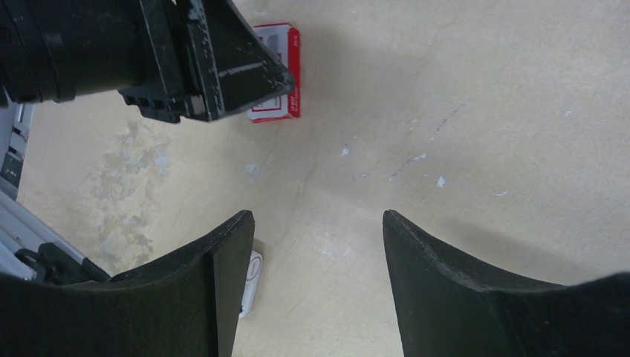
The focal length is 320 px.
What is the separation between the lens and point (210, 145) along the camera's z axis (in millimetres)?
293

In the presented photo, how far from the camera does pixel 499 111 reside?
20.1cm

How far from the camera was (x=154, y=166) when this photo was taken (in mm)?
322

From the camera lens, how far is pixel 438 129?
0.22 meters

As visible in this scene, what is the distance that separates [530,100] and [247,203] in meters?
0.22

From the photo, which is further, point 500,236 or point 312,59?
point 312,59

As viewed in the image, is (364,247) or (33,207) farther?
(33,207)

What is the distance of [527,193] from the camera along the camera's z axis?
0.20 metres

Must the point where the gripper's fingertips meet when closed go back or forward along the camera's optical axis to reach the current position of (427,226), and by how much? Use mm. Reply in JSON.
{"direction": "forward", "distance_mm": 72}

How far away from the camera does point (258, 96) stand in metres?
0.21

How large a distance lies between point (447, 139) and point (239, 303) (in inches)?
6.49

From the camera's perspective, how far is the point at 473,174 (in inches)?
8.21

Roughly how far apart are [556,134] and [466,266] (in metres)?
0.16

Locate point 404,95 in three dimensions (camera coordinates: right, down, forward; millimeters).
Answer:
(58, -61, 224)

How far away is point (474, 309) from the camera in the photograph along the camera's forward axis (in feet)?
0.20

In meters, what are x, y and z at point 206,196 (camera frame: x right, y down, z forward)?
(-0.105, 0.012, 0.297)

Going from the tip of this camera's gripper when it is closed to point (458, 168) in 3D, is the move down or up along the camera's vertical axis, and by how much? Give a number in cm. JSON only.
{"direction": "up", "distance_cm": 2.5}

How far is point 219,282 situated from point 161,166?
25.7 centimetres

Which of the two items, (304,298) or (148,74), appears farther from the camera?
(304,298)

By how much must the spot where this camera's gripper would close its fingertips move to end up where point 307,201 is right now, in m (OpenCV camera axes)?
(-0.009, -0.002, 0.107)

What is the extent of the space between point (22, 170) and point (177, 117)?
39.1 cm

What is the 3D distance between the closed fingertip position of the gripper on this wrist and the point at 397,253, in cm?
4.4

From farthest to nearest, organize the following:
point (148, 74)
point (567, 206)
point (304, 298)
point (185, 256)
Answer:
1. point (304, 298)
2. point (567, 206)
3. point (148, 74)
4. point (185, 256)

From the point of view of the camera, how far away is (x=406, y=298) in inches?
4.30

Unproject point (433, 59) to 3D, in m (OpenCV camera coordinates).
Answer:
(0.075, -0.083, 0.216)

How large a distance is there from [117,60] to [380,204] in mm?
178

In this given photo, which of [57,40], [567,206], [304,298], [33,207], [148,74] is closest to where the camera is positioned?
[57,40]
